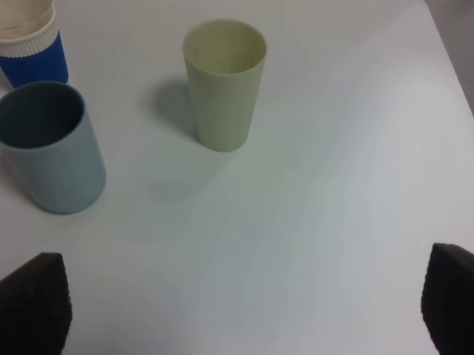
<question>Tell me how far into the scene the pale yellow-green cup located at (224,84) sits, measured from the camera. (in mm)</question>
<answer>roughly 359mm</answer>
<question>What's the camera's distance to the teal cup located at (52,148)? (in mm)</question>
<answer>roughly 318mm</answer>
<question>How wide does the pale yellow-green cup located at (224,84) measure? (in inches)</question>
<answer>roughly 2.5in</answer>
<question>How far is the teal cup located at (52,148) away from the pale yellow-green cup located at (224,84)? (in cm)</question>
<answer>roughly 13.8cm</answer>
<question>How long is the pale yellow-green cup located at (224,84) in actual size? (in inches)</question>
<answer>roughly 4.7in</answer>
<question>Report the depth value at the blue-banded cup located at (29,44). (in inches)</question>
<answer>roughly 16.3in</answer>
